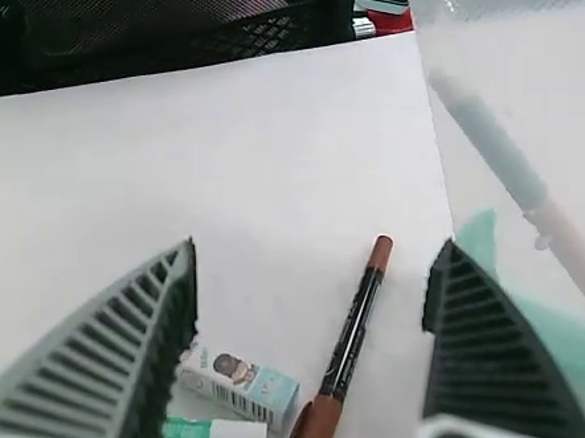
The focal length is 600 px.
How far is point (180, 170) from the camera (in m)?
0.390
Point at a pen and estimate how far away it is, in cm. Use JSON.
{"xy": [314, 430], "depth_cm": 23.4}
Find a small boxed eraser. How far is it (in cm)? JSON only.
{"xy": [254, 391], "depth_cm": 24.3}
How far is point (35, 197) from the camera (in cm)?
37.6
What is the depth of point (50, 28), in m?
0.720
